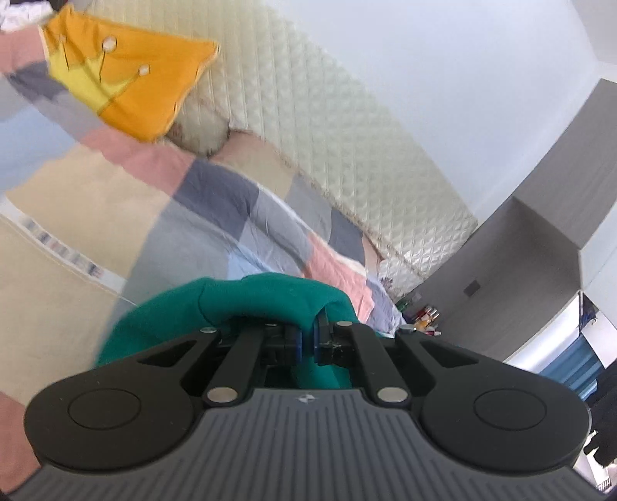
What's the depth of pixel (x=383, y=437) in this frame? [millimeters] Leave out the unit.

46

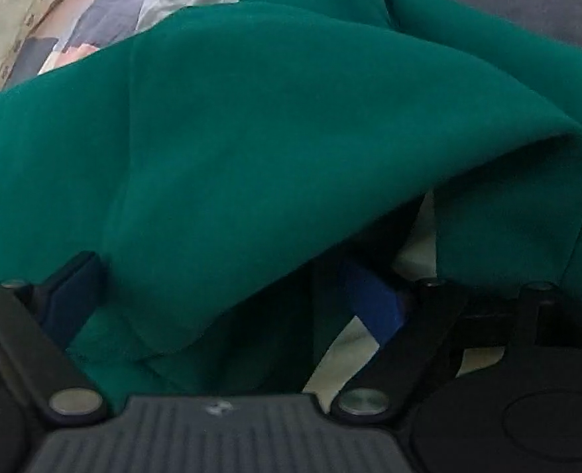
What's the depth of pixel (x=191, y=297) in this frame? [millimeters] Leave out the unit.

119

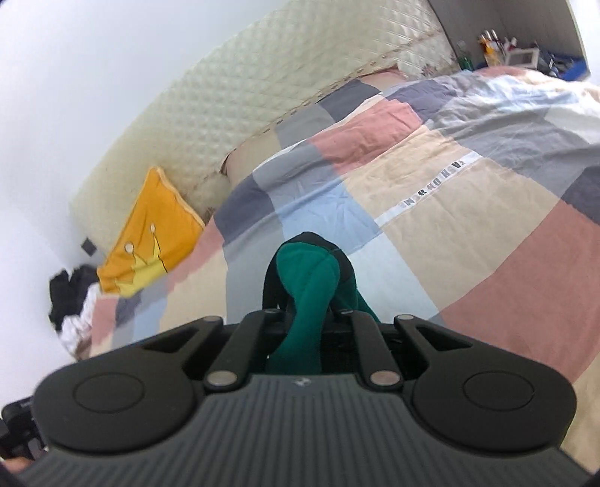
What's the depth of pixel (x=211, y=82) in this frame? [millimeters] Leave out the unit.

835

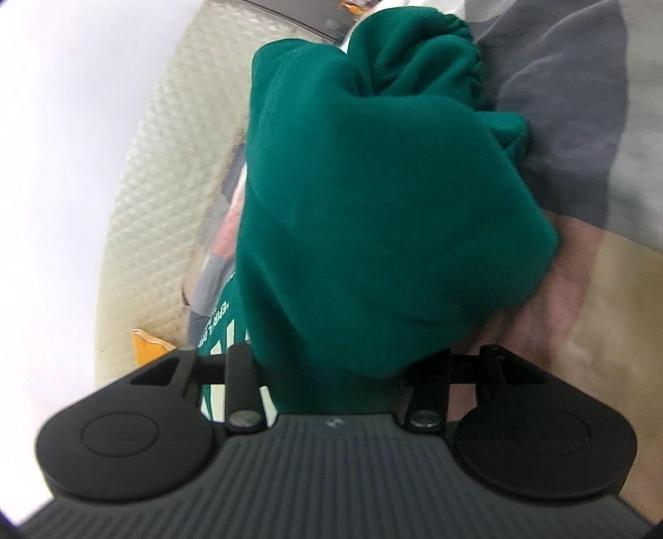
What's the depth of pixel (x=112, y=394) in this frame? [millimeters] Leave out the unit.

52

